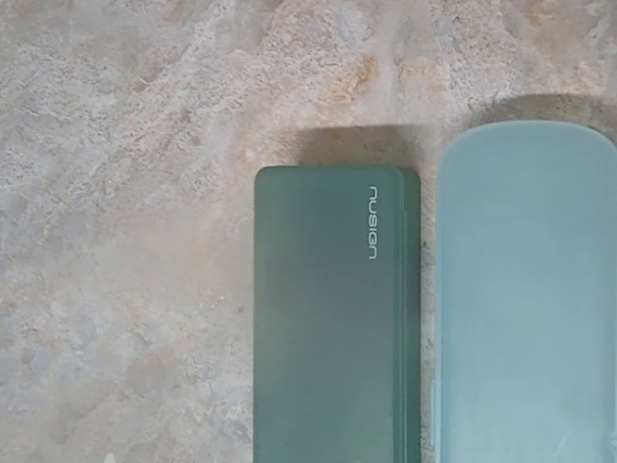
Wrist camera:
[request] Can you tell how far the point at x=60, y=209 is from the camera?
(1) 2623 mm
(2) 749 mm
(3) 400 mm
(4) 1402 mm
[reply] (3) 400 mm
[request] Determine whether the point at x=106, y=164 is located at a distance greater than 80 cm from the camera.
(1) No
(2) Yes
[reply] (1) No
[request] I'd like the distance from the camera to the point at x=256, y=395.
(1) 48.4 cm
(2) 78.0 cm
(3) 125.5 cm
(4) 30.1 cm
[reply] (4) 30.1 cm
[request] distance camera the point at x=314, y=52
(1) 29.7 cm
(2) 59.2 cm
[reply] (1) 29.7 cm
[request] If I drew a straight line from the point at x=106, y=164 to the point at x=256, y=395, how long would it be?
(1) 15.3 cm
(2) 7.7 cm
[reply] (1) 15.3 cm
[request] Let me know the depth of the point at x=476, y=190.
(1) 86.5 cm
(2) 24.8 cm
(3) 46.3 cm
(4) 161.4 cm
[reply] (2) 24.8 cm
